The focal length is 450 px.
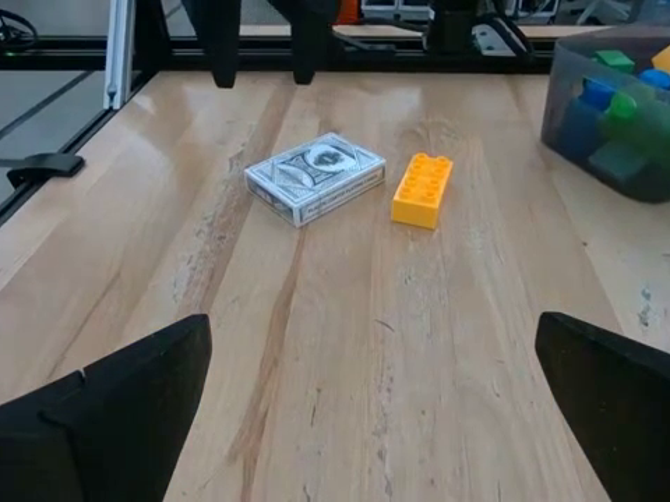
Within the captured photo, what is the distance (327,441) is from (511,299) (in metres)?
0.139

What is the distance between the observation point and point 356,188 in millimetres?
348

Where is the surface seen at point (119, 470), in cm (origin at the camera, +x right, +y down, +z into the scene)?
(-3.4, 3.4, 6.9)

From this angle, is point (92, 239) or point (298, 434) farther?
point (92, 239)

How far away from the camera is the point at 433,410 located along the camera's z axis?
0.218m

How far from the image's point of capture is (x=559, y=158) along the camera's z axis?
390 millimetres

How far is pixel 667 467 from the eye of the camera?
0.234 ft

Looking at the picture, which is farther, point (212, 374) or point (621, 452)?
point (212, 374)

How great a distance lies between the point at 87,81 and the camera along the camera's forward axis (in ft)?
1.841

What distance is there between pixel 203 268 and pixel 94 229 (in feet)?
0.325

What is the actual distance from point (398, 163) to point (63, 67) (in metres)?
0.471

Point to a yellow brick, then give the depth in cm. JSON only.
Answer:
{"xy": [422, 188], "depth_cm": 32.4}

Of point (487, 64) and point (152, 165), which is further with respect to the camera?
point (487, 64)

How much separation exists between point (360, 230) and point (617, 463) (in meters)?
0.247

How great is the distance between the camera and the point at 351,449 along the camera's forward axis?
0.204 m

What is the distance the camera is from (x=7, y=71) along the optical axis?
0.580 meters

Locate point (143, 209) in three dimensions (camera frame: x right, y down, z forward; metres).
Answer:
(-0.147, -0.031, 0.344)

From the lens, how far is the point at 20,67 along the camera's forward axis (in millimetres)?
579
